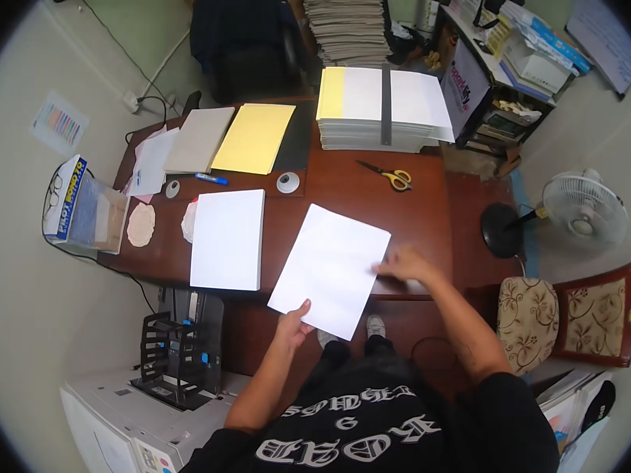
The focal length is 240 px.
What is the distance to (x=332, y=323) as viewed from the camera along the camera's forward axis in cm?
53.3

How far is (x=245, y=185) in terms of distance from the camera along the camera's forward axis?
2.329ft

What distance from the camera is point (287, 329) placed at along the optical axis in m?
0.501

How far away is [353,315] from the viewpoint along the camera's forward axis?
20.95 inches

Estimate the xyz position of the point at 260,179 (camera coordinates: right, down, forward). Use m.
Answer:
(-0.166, -0.171, 0.702)

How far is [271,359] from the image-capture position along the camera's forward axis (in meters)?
0.444

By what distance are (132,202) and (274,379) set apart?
34.39 inches

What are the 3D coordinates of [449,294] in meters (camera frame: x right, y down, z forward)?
(0.229, 0.099, 0.361)

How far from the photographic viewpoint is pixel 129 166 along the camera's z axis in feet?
2.636

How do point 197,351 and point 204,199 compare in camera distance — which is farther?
point 197,351

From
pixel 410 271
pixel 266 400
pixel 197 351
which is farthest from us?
pixel 197 351

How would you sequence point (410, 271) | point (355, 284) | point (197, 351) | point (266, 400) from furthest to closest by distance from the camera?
point (197, 351)
point (355, 284)
point (410, 271)
point (266, 400)

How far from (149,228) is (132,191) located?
0.752 feet

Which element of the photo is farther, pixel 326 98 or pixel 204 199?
pixel 204 199

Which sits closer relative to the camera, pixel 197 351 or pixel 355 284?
pixel 355 284

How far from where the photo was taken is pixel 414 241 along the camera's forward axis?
59.2 cm

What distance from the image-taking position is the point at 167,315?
0.977 m

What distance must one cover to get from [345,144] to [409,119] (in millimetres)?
202

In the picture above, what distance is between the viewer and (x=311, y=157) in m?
0.702

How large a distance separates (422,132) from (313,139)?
339mm

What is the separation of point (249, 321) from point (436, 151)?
1.000m

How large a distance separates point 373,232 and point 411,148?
281 millimetres

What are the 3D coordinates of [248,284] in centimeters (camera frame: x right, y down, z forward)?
(-17.4, 12.4, 60.2)
